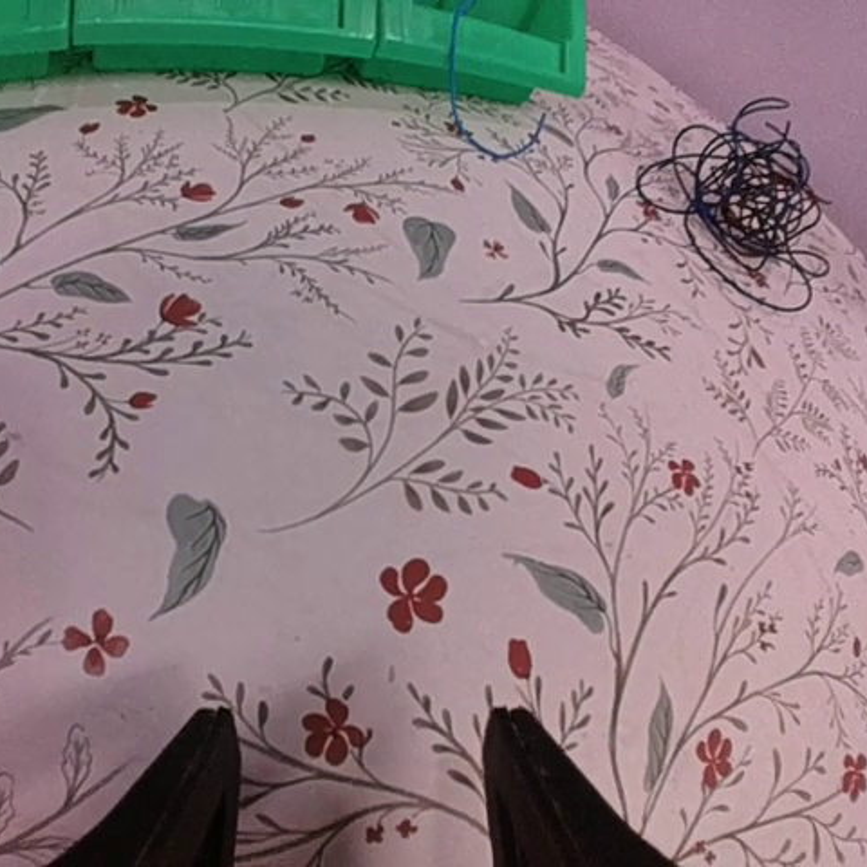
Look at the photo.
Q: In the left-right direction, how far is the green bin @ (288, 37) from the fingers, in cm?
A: 2.9 cm to the left
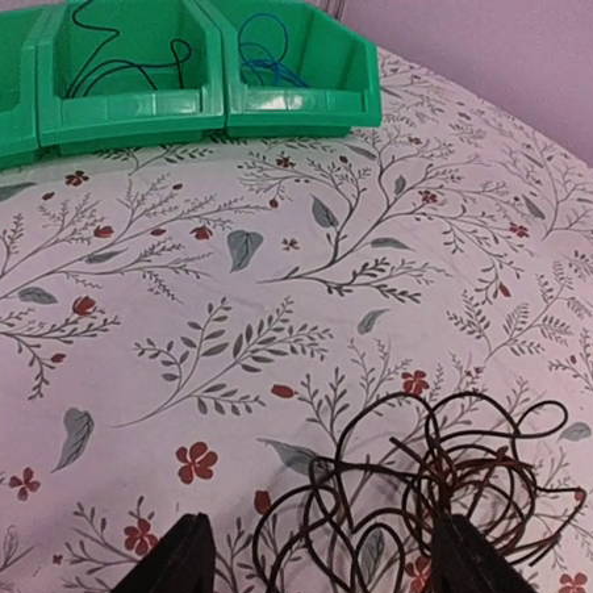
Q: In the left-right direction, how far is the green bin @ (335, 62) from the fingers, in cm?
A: 1.0 cm to the right
